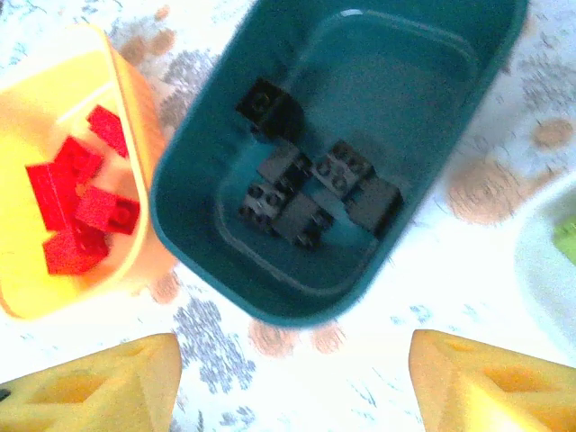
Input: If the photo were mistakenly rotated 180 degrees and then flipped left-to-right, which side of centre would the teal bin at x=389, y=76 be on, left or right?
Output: right
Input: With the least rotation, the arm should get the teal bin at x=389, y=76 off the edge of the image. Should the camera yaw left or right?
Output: left
